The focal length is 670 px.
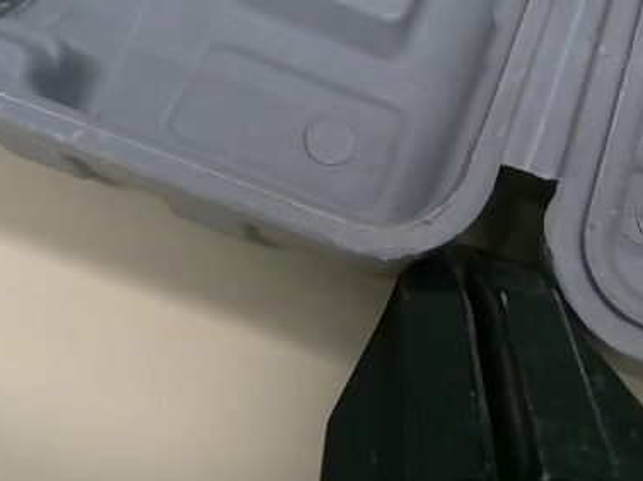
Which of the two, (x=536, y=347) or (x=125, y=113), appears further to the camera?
(x=125, y=113)

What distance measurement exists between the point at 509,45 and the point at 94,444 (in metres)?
0.079

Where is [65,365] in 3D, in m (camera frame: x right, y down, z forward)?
(-0.036, 0.017, 0.100)

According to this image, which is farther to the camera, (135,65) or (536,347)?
(135,65)

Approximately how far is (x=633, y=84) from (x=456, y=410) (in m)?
0.053

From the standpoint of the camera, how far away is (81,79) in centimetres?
10.0

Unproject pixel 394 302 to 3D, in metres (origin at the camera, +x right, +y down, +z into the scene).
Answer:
(0.009, 0.007, 0.077)

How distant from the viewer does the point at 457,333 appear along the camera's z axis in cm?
7.0

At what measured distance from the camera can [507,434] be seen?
61mm

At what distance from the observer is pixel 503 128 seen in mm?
82

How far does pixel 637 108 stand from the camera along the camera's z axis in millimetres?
84

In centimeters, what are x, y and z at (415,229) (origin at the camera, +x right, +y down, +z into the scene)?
(1.1, -0.1, 7.8)

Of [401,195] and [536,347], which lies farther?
[401,195]

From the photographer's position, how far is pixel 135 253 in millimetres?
102

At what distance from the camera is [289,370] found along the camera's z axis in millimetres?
97

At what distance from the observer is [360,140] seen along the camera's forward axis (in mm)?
98

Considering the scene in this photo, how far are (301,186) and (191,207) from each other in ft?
0.049

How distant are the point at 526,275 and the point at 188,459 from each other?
0.052 metres

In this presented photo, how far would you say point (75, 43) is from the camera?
0.338 ft

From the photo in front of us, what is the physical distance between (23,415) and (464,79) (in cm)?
7.9
